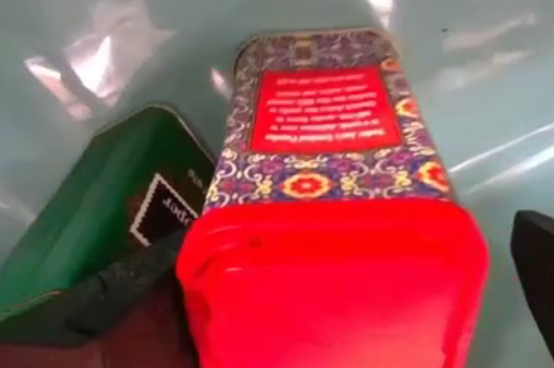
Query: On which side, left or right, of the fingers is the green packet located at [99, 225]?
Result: left
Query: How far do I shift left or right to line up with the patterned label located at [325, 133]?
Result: Should be 10 millimeters to the left.
